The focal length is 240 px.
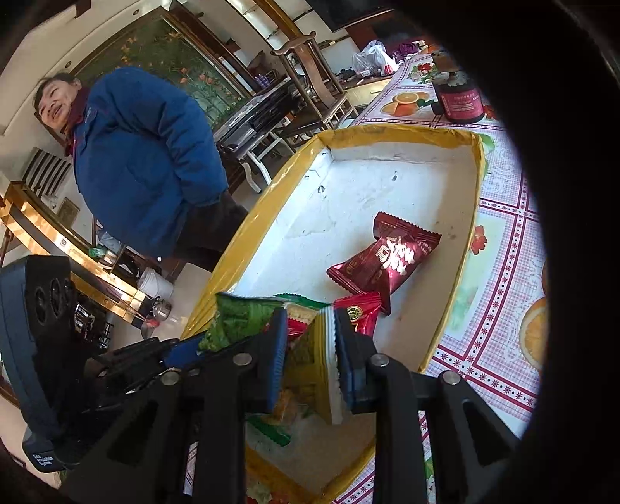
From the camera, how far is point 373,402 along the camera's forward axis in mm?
64

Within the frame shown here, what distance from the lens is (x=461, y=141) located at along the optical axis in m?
0.156

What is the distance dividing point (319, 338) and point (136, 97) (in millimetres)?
551

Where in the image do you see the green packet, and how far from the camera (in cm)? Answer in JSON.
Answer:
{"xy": [236, 321], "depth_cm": 14.7}

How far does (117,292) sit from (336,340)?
9.600 feet

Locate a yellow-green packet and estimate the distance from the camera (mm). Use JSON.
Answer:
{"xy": [310, 360], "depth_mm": 95}

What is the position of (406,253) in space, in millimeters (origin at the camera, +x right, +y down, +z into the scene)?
(64, -2, 145)

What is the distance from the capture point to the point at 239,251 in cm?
22.7

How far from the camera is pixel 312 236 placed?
23.5 cm

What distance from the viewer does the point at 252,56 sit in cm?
236.5

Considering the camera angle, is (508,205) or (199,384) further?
(508,205)

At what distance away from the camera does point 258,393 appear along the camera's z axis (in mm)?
66

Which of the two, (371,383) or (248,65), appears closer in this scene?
(371,383)

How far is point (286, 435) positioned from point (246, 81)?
11.714 feet

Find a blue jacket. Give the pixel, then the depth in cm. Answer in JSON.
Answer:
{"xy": [143, 155], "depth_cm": 39.9}

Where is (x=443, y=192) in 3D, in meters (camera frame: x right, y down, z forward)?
(0.116, -0.054, 0.175)

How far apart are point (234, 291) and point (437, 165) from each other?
23.2 cm

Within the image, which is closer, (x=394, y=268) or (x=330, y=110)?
(x=394, y=268)

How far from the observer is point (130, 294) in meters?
2.155

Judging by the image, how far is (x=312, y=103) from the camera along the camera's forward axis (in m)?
1.156
